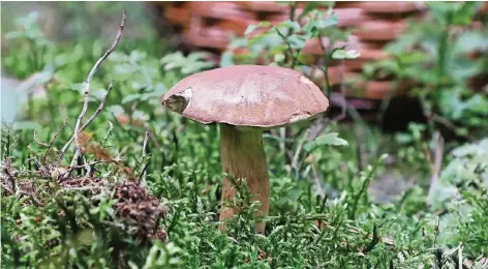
### the mushroom at pixel [245, 117] how wide
Approx. 3.8 inches

### the mushroom stem how wide
Approx. 1.1 inches

